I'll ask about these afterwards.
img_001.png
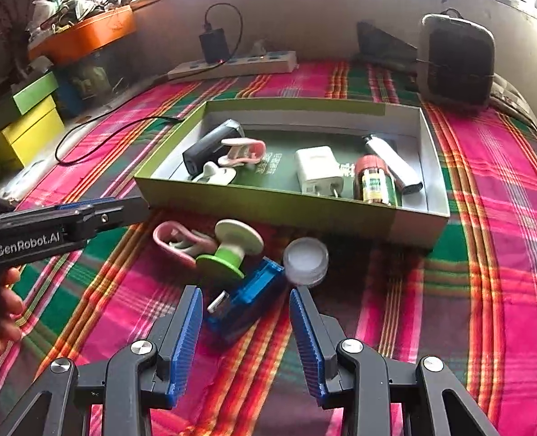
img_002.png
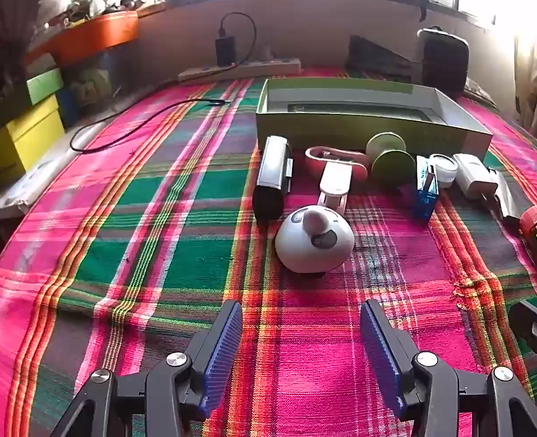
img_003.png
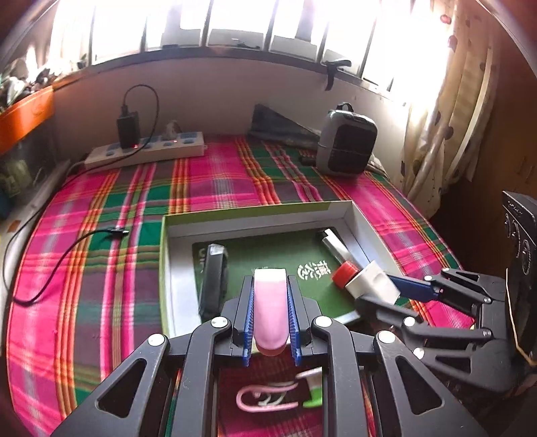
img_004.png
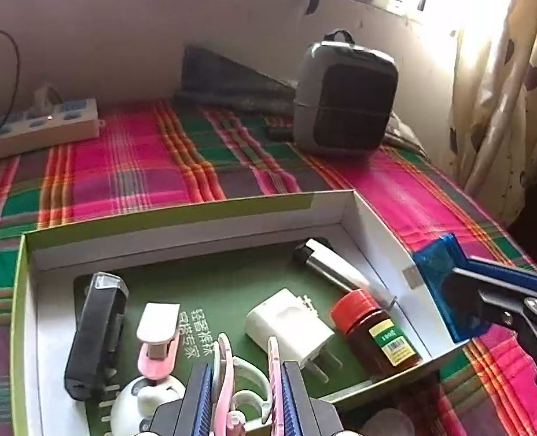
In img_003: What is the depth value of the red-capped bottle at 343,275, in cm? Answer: 19.8 centimetres.
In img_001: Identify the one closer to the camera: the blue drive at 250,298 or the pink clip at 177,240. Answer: The blue drive.
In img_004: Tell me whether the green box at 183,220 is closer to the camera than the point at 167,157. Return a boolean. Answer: True
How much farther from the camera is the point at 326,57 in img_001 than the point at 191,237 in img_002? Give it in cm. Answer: 33.0 centimetres.
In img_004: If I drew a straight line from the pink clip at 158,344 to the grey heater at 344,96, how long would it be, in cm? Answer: 31.4 centimetres.
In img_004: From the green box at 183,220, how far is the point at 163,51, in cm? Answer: 32.6 centimetres.
